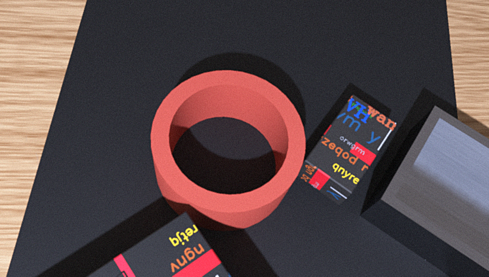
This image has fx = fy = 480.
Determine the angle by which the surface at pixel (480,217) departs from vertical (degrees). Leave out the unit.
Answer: 90
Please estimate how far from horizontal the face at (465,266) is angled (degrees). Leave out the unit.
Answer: 90
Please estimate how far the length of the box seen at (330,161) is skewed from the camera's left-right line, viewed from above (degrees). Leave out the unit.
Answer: 54
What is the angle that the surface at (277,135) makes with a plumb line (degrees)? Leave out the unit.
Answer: 0
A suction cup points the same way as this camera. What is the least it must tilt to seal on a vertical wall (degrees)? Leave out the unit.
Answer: 65
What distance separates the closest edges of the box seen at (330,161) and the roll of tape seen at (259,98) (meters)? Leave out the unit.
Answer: 0.004
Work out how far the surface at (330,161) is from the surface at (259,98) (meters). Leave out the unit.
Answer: 0.064
